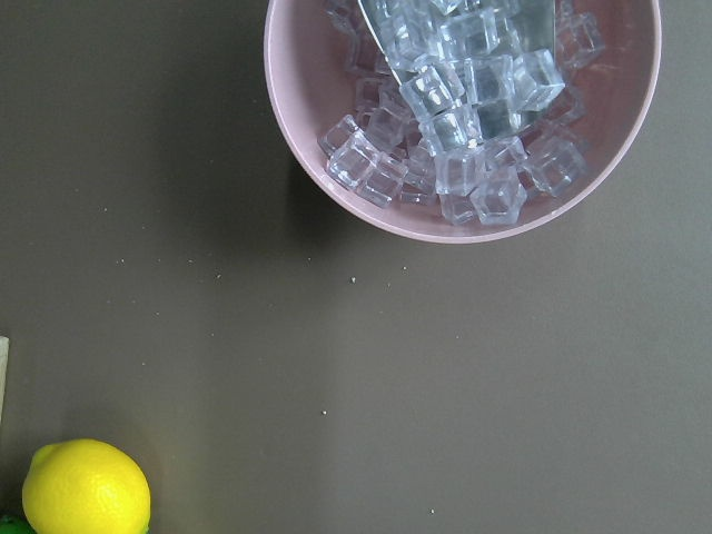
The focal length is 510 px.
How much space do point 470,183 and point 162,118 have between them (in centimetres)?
23.0

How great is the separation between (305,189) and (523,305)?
17.5 centimetres

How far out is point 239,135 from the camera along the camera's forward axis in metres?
0.370

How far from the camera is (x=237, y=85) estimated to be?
1.207 ft

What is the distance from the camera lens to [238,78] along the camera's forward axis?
0.368m

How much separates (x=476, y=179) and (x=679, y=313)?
7.48 inches

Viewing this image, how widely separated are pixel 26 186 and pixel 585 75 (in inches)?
15.57

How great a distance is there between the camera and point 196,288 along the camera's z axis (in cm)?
37.8

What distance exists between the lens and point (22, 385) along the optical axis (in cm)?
39.2

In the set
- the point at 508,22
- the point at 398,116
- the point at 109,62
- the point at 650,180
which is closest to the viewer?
the point at 508,22

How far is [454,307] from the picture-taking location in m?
0.366

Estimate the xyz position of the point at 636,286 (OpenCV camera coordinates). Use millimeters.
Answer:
(193, 15, 356)

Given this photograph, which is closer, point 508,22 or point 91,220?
point 508,22

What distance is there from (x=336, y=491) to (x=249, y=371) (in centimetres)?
11.0

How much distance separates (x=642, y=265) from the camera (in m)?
0.355

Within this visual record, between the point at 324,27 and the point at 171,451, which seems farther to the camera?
the point at 171,451

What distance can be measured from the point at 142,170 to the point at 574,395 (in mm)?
350

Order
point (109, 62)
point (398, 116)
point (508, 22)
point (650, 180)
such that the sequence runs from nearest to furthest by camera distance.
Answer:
point (508, 22), point (398, 116), point (650, 180), point (109, 62)

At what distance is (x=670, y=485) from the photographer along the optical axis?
0.362 m

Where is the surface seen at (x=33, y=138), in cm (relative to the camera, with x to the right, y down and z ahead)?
(-24.0, -9.4, 38.1)

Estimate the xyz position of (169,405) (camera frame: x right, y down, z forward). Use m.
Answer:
(-0.141, 0.105, 0.385)

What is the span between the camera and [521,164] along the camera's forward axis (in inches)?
11.24
